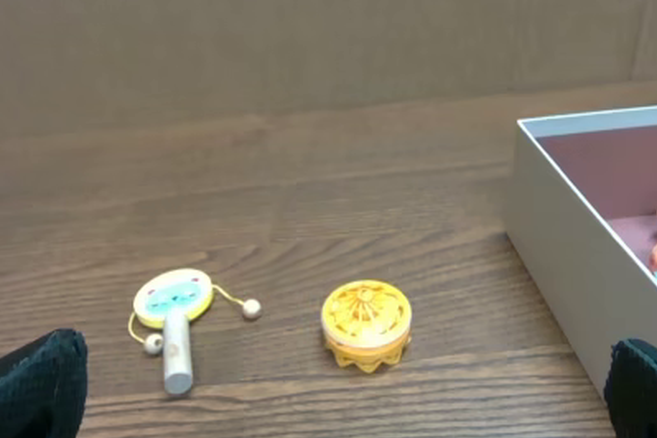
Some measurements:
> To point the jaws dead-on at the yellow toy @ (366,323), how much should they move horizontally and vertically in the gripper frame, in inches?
0.4 in to the right; 5.4 in down
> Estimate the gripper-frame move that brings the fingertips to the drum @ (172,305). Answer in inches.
4.4 in to the left; 6.0 in down; 7.6 in forward
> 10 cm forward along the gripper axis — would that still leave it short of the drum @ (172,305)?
yes
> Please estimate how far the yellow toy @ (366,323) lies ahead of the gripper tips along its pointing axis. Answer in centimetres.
15.9 cm
